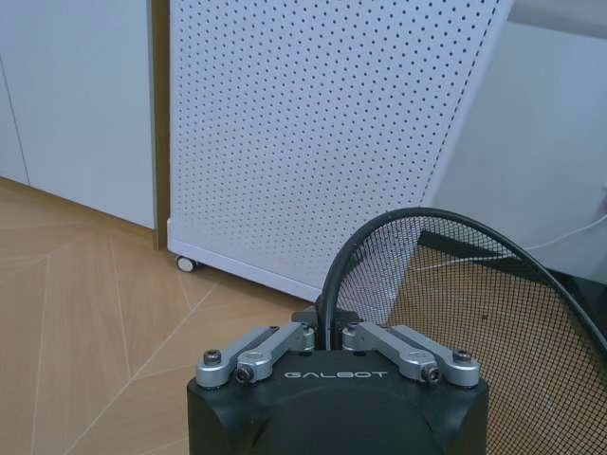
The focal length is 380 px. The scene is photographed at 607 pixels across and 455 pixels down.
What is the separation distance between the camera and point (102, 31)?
749 millimetres

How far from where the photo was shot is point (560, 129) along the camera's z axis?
3.329ft

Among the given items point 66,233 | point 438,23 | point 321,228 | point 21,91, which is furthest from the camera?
point 66,233

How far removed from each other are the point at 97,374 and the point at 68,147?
56.6 centimetres

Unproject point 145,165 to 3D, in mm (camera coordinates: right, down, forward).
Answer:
(-372, -159, 873)

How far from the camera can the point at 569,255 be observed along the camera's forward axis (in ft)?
3.81

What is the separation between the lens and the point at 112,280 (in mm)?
897

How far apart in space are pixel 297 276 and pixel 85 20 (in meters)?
0.69

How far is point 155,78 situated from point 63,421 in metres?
0.65

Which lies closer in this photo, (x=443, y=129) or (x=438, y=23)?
(x=438, y=23)

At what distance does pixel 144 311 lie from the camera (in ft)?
2.73

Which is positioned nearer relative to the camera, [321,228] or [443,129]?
[443,129]

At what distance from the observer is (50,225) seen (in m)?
1.03

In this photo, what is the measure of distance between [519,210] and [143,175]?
108.1cm

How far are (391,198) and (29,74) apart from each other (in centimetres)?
85.9

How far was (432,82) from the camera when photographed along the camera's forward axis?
589mm

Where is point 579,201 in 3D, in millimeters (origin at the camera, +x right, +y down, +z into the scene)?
(806, -93, 1081)

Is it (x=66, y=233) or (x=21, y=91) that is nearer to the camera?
(x=21, y=91)

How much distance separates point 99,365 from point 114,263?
31.6cm

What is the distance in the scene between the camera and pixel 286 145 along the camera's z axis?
0.71 m

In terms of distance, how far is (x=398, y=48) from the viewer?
22.84 inches

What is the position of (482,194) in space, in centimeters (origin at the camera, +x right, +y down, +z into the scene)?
(55.6, -12.0, 116.1)

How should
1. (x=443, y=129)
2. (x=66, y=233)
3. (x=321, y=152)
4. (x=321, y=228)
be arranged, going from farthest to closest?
(x=66, y=233)
(x=321, y=228)
(x=321, y=152)
(x=443, y=129)
